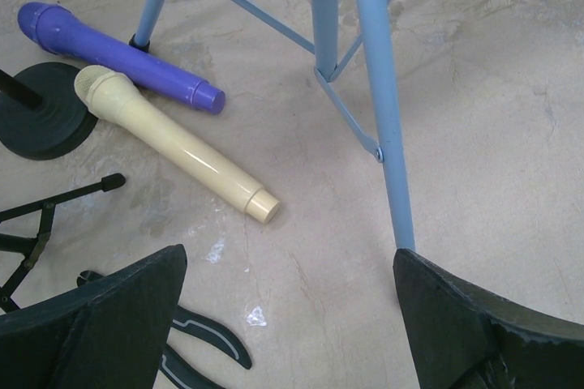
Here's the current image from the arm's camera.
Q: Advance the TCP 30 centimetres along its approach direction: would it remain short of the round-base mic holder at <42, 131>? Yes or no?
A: No
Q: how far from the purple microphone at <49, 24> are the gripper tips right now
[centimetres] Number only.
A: 38.4
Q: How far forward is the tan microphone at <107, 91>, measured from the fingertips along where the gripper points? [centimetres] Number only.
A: 21.3
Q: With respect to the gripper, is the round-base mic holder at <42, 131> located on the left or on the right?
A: left
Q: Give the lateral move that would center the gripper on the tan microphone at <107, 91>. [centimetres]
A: 18.2 left
